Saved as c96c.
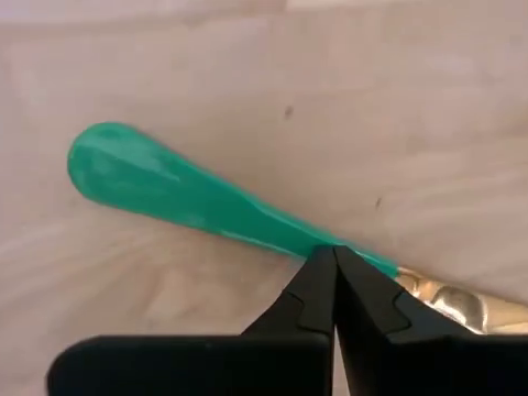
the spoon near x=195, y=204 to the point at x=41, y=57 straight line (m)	0.06
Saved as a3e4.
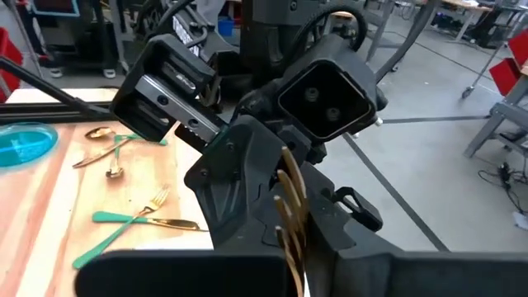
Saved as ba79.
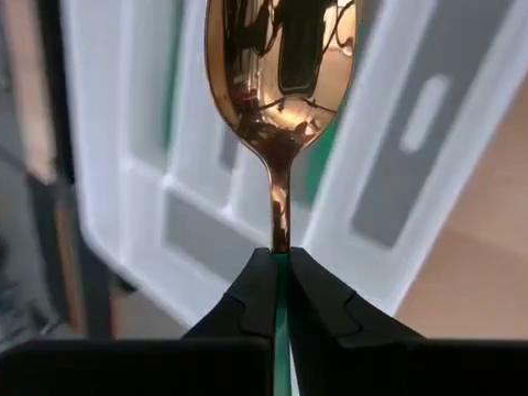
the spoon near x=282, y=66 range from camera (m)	0.10
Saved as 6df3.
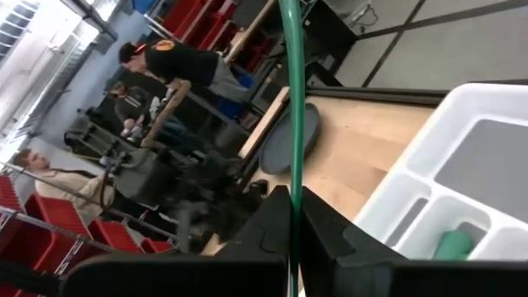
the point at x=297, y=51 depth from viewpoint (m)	0.08
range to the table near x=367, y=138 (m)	0.48
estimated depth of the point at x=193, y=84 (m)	2.62
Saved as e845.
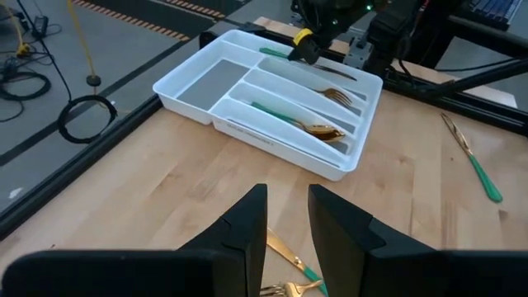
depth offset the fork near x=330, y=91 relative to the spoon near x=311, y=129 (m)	0.09
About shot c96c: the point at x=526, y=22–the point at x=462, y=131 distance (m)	0.04
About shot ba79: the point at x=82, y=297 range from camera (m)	2.66
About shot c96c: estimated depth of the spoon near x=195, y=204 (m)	0.11
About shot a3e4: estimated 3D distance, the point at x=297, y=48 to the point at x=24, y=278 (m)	0.51
